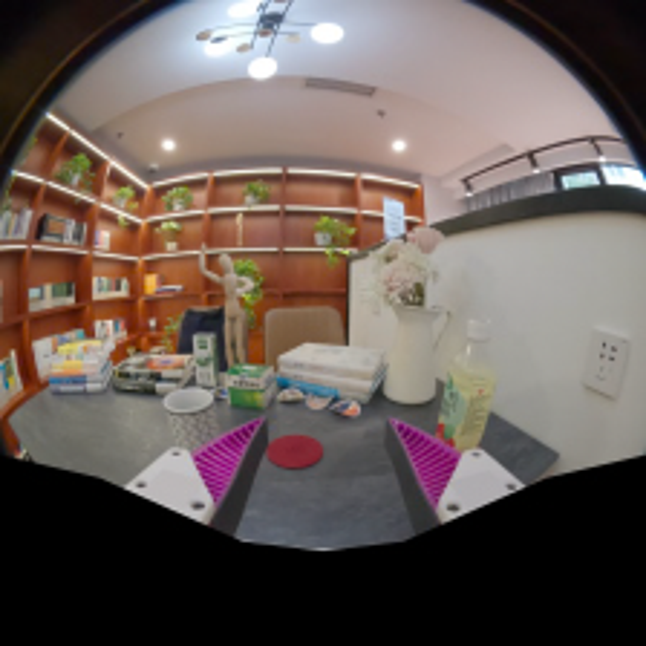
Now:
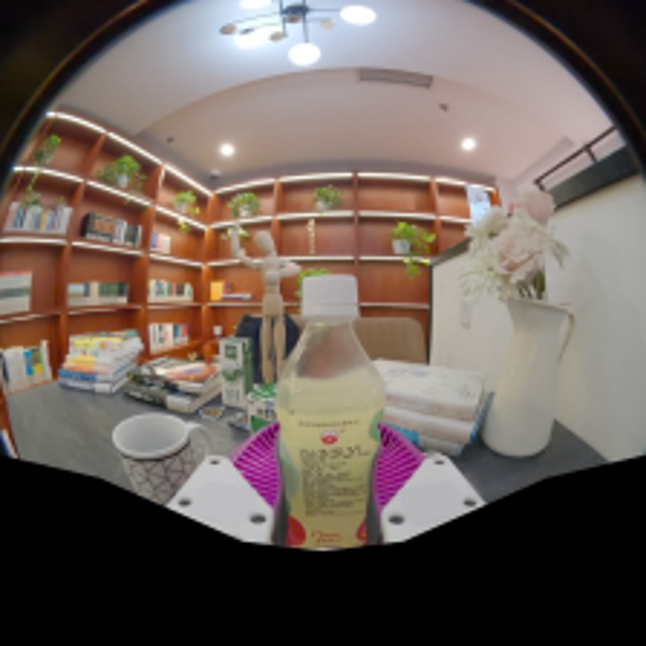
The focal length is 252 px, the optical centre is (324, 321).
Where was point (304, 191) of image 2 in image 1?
[235, 185]
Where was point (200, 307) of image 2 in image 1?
[135, 301]
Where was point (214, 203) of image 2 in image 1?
[150, 197]
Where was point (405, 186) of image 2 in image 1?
[331, 181]
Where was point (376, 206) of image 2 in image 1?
[302, 200]
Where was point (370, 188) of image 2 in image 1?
[297, 183]
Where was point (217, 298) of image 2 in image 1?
[151, 291]
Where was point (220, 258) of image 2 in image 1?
[154, 251]
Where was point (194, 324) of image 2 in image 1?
[131, 318]
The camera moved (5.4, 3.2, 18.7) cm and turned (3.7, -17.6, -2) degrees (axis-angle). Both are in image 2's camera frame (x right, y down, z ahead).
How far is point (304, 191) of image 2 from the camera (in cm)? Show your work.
Match in image 1: (235, 185)
Lens distortion: too large to triangulate
Depth by eye ≈ 240.6 cm
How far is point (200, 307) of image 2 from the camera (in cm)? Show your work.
Match in image 1: (135, 301)
Lens distortion: too large to triangulate
Depth by eye ≈ 264.0 cm
